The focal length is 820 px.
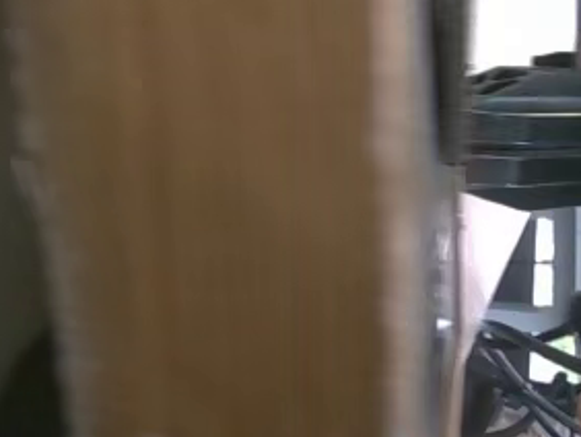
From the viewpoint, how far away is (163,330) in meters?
0.058

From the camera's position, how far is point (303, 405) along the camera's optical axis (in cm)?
5.8

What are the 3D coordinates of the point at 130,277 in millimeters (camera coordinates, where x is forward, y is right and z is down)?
(58, -11, 4)

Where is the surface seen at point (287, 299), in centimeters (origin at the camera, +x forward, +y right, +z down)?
(5.7, 0.0, 0.6)

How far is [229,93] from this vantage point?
5.6 cm

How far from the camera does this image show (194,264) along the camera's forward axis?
0.189 ft

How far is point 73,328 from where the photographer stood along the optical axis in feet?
0.195

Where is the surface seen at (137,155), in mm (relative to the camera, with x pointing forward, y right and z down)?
(57, -11, -4)

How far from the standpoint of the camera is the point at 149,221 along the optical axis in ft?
0.190

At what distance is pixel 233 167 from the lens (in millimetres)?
57

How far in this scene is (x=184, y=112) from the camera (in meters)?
0.057

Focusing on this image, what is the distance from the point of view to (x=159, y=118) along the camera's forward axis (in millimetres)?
57
